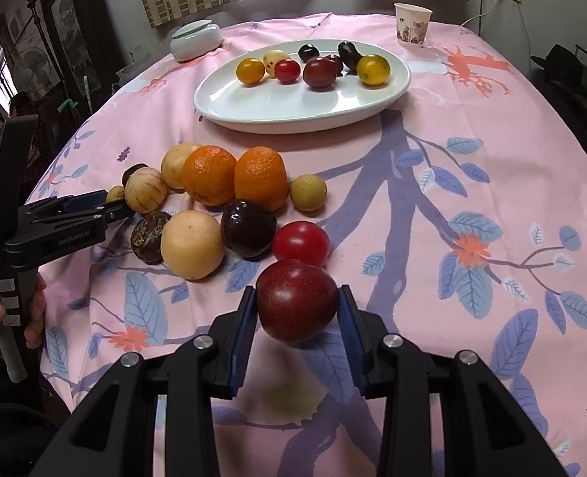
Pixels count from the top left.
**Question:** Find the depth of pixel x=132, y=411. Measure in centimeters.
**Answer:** Roughly 4.5 cm.

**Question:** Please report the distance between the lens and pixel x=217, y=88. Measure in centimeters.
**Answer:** The camera is 28.9 cm from pixel x=217, y=88.

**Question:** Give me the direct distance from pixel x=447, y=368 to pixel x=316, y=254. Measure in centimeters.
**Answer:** I'd say 9.3 cm.

